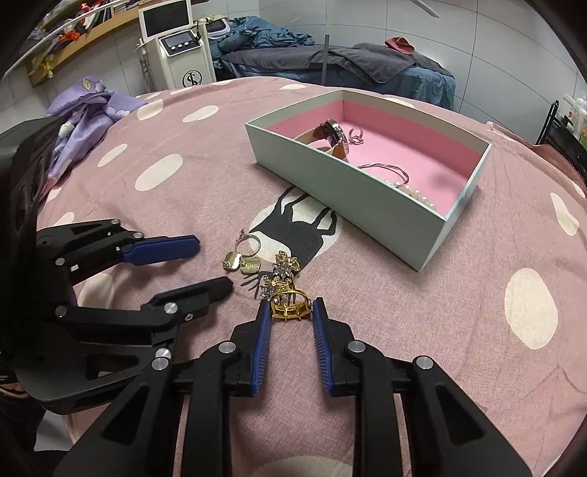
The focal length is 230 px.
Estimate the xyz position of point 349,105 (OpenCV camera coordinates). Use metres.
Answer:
(0.074, -0.187, 0.248)

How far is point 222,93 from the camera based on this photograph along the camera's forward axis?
0.398 m

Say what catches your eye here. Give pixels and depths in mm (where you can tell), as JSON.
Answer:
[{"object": "gold ring", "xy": [289, 307]}, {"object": "white machine", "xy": [180, 48]}, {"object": "silver ring", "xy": [354, 135]}, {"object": "watch", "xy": [330, 137], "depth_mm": 210}, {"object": "thin bangle", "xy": [385, 169]}, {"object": "purple cloth", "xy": [87, 106]}]

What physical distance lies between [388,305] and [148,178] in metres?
0.287

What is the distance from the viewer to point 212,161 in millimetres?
233

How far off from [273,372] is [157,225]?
160 millimetres

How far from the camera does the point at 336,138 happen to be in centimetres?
19.3

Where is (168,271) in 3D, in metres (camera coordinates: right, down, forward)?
(-0.093, 0.018, 0.151)

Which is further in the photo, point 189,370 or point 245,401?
point 245,401

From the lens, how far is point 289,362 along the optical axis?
0.108 metres

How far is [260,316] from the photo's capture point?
0.104 meters

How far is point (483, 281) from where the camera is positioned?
0.114 metres

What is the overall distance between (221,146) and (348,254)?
0.210m

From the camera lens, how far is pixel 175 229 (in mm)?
175

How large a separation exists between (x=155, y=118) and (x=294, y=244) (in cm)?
47.1

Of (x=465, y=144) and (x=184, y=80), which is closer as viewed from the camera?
(x=465, y=144)

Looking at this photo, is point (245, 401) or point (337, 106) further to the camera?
point (337, 106)

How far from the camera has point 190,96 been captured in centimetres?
41.0
